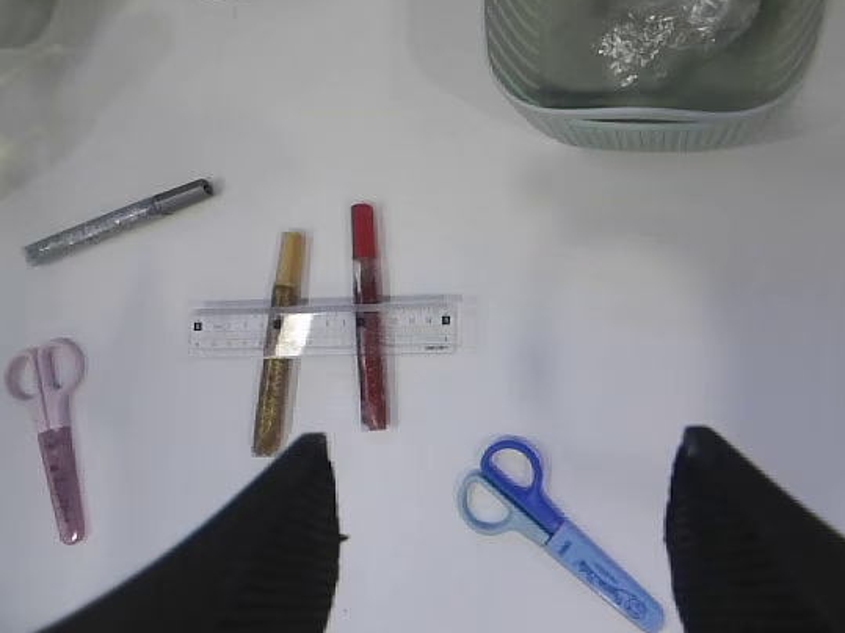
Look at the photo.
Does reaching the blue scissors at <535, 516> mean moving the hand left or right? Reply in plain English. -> Measured against the claw, the blue scissors at <535, 516> lies right.
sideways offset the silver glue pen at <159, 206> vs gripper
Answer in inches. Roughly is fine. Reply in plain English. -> The TCP must translate sideways to align with the silver glue pen at <159, 206>, by 8 inches to the left.
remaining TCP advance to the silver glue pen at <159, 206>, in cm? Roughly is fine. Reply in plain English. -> Looking down the gripper's axis, the fingertips are behind the silver glue pen at <159, 206> by 36 centimetres.
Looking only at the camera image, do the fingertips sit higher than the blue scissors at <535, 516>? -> Yes.
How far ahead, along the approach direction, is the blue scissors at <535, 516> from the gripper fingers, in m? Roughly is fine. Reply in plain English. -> Ignoring sideways offset, the blue scissors at <535, 516> is ahead of the fingertips along the approach axis by 0.22 metres.
